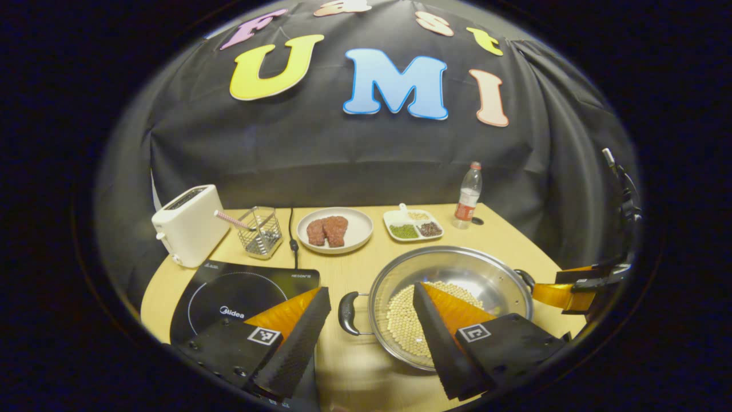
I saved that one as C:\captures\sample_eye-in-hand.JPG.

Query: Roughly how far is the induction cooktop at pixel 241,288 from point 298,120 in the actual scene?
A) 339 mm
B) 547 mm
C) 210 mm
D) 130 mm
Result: B)
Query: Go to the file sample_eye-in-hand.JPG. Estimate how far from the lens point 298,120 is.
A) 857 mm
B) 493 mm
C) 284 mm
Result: B)
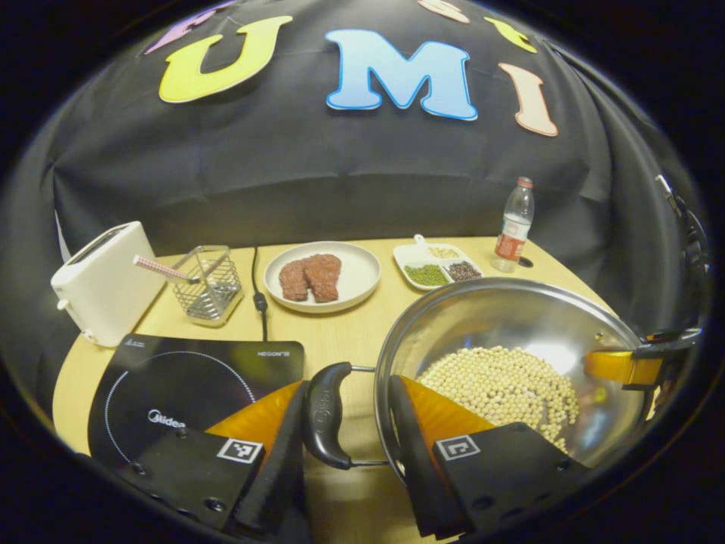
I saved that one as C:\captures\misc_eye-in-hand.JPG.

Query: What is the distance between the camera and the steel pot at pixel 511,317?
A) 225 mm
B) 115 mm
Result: A)
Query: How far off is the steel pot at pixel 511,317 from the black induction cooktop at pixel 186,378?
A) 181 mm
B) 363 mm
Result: B)
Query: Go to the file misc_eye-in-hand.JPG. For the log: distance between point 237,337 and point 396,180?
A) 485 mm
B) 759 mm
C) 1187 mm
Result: A)
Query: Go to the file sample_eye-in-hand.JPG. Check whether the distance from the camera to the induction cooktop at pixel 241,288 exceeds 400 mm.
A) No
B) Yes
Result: A)
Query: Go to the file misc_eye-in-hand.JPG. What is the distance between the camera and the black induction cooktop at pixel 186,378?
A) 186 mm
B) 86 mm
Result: A)
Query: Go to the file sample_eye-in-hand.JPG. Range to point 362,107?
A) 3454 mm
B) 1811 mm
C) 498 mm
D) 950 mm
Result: C)
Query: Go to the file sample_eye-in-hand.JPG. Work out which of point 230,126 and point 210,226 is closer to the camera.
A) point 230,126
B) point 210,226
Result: B)
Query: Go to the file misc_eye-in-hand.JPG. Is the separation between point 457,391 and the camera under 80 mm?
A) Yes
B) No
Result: B)
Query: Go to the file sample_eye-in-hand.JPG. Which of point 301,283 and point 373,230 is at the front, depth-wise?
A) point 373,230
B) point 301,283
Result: B)
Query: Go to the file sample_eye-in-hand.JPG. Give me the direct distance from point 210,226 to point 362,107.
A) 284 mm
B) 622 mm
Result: B)
